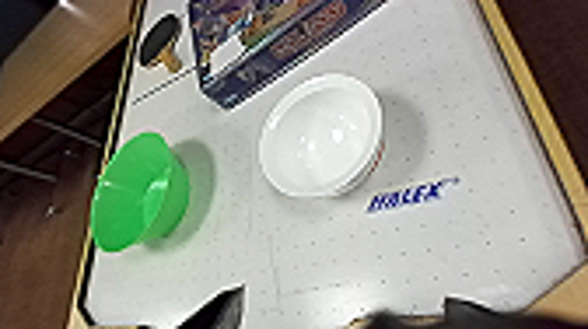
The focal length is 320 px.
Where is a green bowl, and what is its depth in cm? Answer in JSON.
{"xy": [141, 190], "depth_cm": 60.8}
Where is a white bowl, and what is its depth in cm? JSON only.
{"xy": [320, 141], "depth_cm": 40.5}
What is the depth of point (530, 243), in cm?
26.5
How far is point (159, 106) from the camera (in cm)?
69.7
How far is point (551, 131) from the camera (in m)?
0.27
